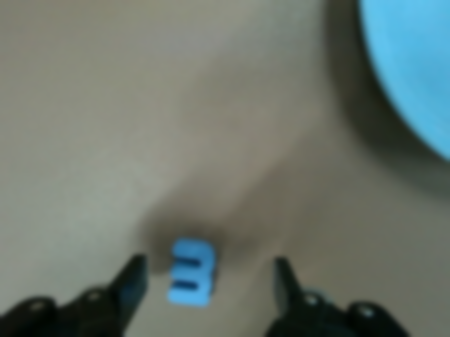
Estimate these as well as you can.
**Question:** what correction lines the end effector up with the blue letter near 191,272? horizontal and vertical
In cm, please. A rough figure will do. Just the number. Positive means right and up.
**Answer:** [-1, 1]

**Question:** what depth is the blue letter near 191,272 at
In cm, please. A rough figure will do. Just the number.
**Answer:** 15

